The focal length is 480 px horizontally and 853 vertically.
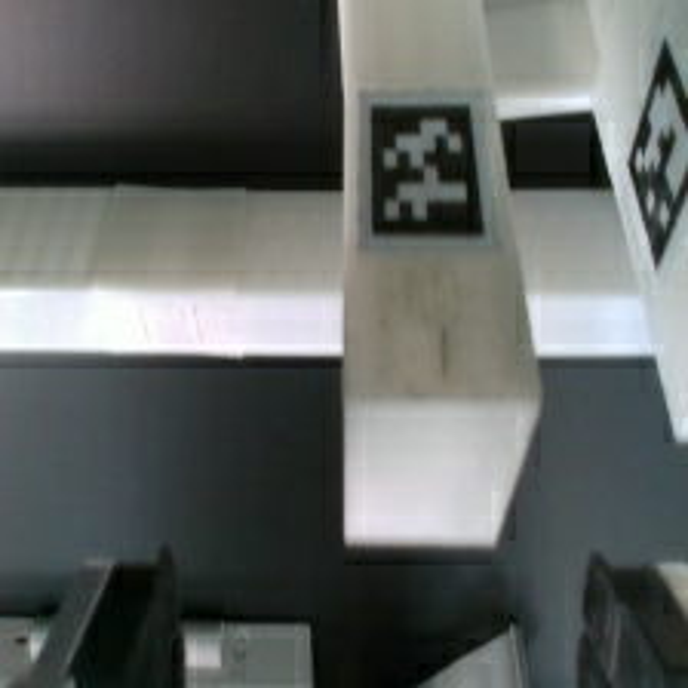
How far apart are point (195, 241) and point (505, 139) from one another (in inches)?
4.67

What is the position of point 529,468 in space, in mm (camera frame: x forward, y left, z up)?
(290, -108, -44)

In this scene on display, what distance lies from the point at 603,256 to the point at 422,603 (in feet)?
0.816

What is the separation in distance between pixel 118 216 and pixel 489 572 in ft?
0.942

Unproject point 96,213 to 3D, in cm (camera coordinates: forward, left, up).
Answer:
(18.6, 9.7, 2.7)

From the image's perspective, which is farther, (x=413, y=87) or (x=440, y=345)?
(x=413, y=87)

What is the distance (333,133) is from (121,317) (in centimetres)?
8.7

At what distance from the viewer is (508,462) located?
0.082m

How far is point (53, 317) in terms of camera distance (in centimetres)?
18.0

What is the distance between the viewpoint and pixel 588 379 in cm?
24.9

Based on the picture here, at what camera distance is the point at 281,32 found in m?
0.163

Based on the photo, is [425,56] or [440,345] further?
[425,56]

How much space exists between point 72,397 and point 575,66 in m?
0.250

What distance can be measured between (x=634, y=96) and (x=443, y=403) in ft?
0.273

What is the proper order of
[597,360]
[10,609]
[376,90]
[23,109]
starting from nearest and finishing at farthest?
[376,90] → [23,109] → [597,360] → [10,609]

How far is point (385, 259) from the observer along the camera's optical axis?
85 mm

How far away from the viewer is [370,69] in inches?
4.07

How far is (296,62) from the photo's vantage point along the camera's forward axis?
0.168 meters

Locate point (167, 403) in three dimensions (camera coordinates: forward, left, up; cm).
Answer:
(26.0, 9.7, -2.0)

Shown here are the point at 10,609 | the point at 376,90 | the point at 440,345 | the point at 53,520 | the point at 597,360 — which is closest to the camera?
the point at 440,345

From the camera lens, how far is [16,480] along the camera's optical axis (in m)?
0.299

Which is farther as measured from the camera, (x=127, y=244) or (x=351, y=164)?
(x=127, y=244)

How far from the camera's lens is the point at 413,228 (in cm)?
8.8
